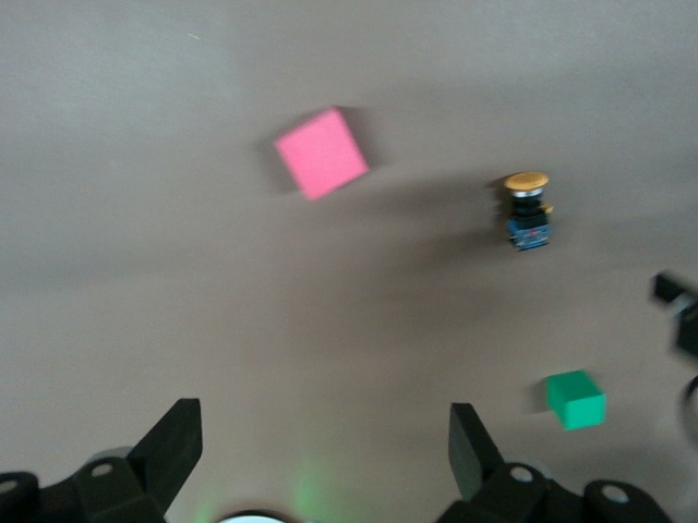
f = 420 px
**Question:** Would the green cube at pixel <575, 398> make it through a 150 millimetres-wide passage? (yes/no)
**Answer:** Yes.

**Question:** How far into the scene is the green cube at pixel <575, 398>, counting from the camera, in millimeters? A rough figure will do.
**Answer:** 528 millimetres.

